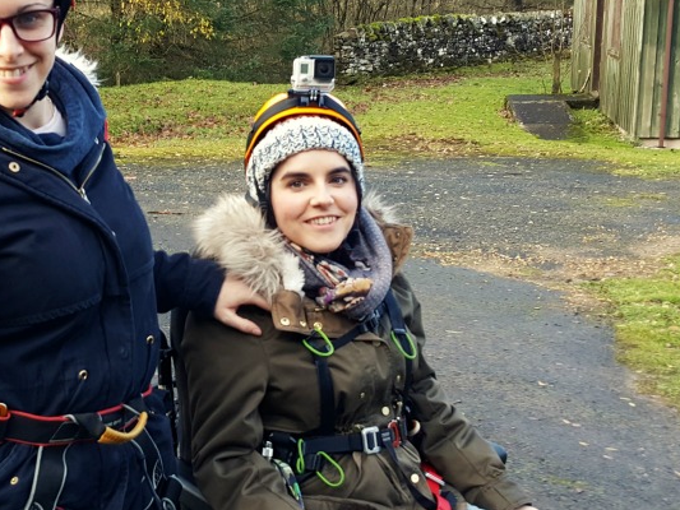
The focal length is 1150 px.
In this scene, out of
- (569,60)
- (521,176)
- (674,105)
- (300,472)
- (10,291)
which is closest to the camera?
(10,291)

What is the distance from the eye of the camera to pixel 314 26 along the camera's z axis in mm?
29168

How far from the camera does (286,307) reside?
112 inches

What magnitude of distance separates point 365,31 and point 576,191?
755 inches

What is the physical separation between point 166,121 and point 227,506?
17.6 m

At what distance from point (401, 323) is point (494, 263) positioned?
20.4ft

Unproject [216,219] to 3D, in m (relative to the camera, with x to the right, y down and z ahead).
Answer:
(-0.32, -0.09, 3.00)

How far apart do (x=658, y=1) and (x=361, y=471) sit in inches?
693

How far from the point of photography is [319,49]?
3021 centimetres

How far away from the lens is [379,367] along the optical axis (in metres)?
2.96

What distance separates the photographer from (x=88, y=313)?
2.08 m

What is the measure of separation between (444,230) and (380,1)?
26885 millimetres

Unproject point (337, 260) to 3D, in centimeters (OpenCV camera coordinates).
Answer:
(-1, 2, 313)

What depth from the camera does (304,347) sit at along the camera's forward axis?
287 centimetres

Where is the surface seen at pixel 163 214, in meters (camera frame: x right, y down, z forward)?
(-1.69, -0.39, 10.97)

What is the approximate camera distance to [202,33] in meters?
26.5

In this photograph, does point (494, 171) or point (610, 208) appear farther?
point (494, 171)

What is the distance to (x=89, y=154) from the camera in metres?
2.21

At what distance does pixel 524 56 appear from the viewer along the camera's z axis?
3682 centimetres

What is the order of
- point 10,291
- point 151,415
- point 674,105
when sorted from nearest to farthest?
point 10,291 < point 151,415 < point 674,105

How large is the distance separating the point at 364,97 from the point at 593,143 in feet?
24.5

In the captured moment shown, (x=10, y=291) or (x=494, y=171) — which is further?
(x=494, y=171)

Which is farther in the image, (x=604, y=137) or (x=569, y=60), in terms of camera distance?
(x=569, y=60)
